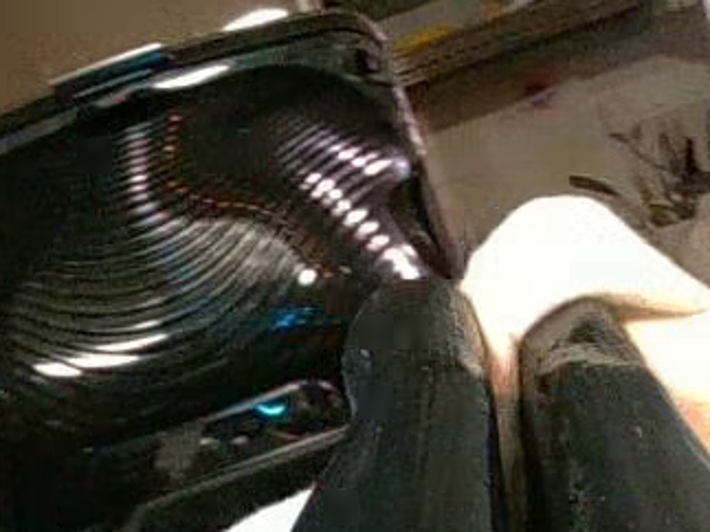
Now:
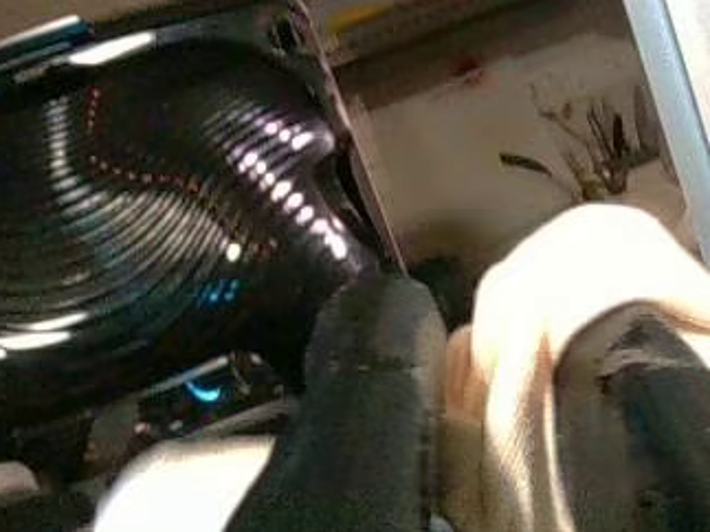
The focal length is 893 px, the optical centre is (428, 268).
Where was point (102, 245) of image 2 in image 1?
[178, 269]
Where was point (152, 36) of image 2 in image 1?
[231, 63]
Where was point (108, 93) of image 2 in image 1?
[187, 119]
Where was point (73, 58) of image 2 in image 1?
[154, 84]
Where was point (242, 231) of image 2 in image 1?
[316, 258]
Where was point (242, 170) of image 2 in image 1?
[317, 196]
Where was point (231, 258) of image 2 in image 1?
[305, 283]
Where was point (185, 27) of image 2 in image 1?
[263, 55]
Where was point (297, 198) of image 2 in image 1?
[371, 226]
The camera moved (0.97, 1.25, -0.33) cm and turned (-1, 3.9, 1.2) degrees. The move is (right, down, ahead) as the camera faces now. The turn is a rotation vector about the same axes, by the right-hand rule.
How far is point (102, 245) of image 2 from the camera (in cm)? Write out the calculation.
Match in image 1: (178, 269)
Lens distortion: small
Without the rotation = (178, 269) rotated by (1, -3.9, -1.2) degrees = (111, 259)
Disparity in y = 259 − 245 = 14 px
Pixels from centre = 259 − 268 = -9 px
Depth = (focal length × move down − pixels from centre × move ahead) / disparity = (893 × 1.25 − (-9) × (-0.33)) / 14 = (1116.25 − 2.97) / 14 = 1113.28 / 14 = 79.5 cm
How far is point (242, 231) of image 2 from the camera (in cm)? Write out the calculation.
Match in image 1: (316, 258)
Lens distortion: small
Without the rotation = (316, 258) rotated by (1, -3.9, -1.2) degrees = (253, 245)
Disparity in y = 245 − 231 = 14 px
Pixels from centre = 245 − 268 = -23 px
Depth = (focal length × move down − pixels from centre × move ahead) / disparity = (893 × 1.25 − (-23) × (-0.33)) / 14 = (1116.25 − 7.59) / 14 = 1108.66 / 14 = 79.2 cm
